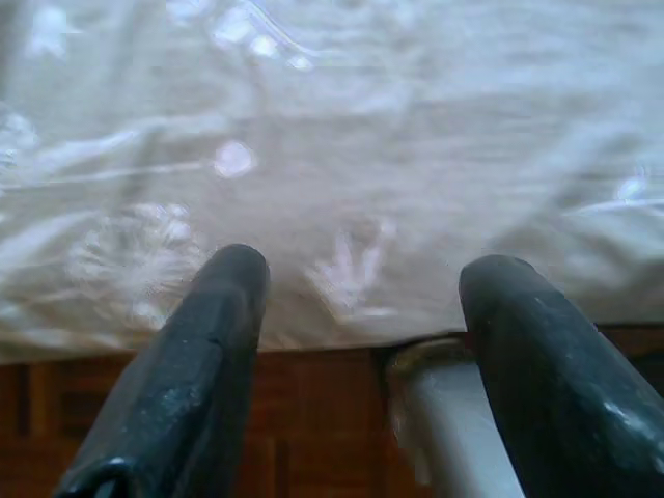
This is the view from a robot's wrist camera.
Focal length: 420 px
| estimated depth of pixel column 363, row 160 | 9.0 inches. |
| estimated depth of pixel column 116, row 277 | 9.4 inches. |
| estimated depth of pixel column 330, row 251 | 9.1 inches. |
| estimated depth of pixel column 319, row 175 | 9.0 inches. |
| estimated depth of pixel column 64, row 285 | 9.5 inches. |
